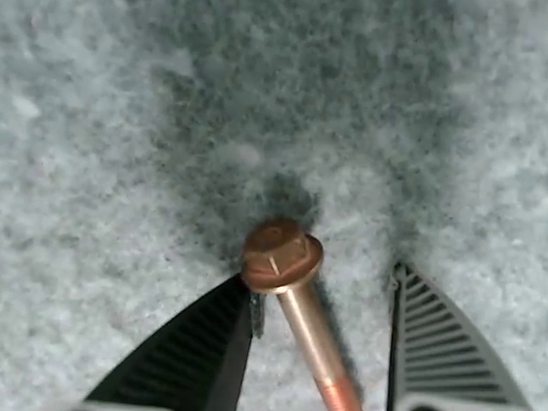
1. From the viewpoint of this shot, is the copper bolt seen at 297,325 under 8.7 inches away?
yes
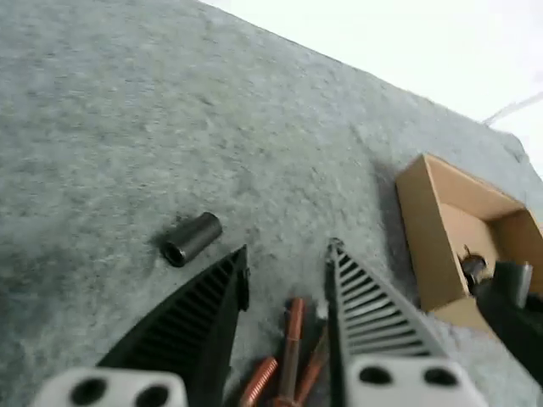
2. From the viewpoint of this shot, is the loose sleeve seen at 191,238 under 15 inches away?
yes
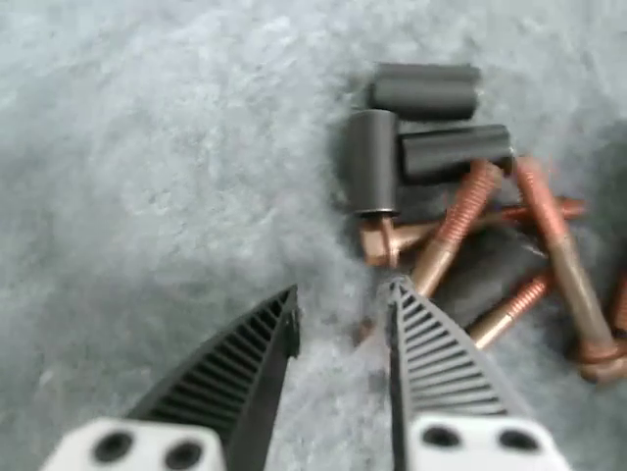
3. From the viewpoint of this shot, is the bolt seen at 452,227 under 9 inches away?
yes
